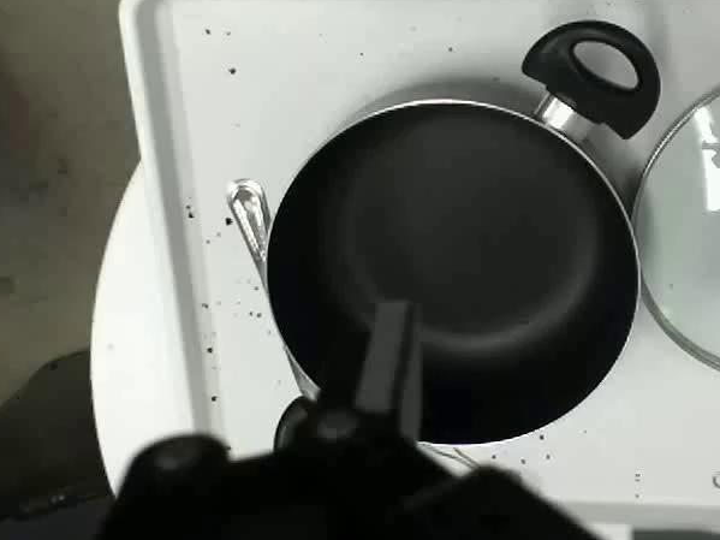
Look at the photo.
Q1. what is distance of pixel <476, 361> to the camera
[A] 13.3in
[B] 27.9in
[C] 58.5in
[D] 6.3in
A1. [B] 27.9in

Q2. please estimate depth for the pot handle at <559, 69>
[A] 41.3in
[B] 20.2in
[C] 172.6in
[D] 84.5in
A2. [B] 20.2in

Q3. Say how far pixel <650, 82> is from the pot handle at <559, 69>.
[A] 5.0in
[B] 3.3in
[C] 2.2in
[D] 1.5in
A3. [C] 2.2in

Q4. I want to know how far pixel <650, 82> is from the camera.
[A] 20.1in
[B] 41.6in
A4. [A] 20.1in

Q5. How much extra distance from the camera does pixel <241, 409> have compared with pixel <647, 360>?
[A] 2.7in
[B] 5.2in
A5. [B] 5.2in

